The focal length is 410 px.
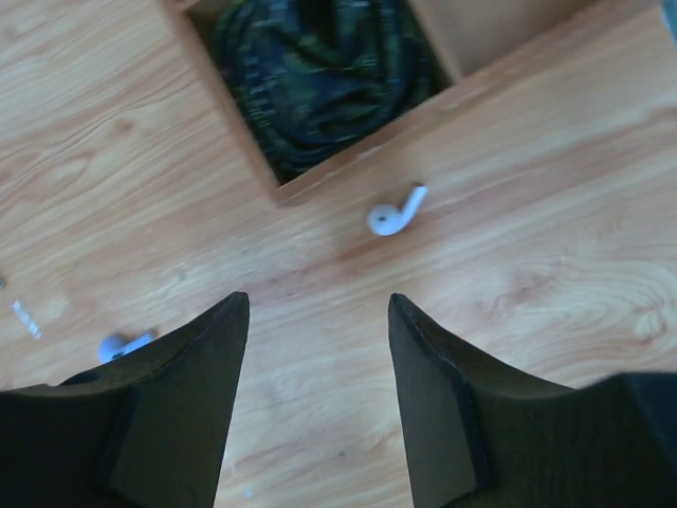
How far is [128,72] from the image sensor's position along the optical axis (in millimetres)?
223

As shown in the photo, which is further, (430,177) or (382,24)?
(430,177)

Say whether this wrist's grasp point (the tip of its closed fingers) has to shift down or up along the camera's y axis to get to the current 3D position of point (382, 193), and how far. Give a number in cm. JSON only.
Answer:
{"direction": "up", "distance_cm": 5.0}

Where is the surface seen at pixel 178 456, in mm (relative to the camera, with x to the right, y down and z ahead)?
(-32, 42, 84)

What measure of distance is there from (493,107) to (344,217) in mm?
91

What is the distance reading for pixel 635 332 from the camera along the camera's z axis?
20.4cm

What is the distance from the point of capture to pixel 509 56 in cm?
15.3

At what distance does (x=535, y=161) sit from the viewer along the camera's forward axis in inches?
7.91

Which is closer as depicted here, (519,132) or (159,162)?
(519,132)

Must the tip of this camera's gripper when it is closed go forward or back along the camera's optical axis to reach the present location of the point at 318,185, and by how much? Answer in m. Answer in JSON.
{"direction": "forward", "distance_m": 0.024}

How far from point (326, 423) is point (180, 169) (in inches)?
6.43

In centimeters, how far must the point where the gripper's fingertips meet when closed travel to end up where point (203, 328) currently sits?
4.9

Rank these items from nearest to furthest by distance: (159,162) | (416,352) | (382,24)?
(416,352), (382,24), (159,162)

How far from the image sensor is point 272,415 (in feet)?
0.77

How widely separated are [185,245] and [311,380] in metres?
0.10

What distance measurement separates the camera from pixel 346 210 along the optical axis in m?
0.22

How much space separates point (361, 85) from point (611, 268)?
155mm

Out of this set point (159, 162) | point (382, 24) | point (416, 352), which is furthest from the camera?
point (159, 162)

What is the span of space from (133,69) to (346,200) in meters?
0.14

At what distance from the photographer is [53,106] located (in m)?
0.23

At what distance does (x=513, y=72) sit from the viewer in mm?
155

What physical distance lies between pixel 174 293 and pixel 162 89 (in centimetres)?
11.3

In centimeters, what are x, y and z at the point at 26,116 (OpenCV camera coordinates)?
(-17.7, -7.7, 23.4)

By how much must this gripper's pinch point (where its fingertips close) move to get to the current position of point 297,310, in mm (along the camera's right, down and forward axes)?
(-14, 13, 77)

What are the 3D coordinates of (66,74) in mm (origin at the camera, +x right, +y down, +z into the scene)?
(-151, -99, 228)

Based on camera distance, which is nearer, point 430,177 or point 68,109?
point 430,177

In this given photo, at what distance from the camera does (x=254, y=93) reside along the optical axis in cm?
16.2
